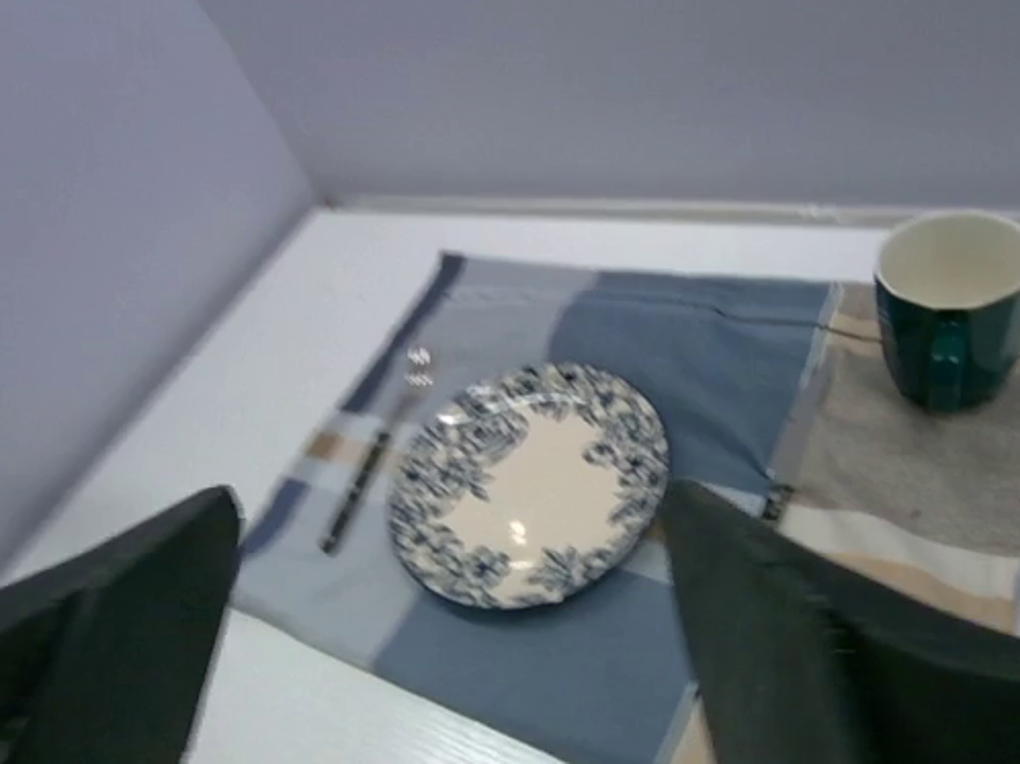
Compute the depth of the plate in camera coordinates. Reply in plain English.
The camera sees the plate at a depth of 23.5 inches.
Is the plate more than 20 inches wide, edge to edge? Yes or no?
No
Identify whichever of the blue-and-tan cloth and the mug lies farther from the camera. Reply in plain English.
Of the blue-and-tan cloth and the mug, the one with the larger depth is the blue-and-tan cloth.
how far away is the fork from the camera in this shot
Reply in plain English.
The fork sits 28.8 inches from the camera.
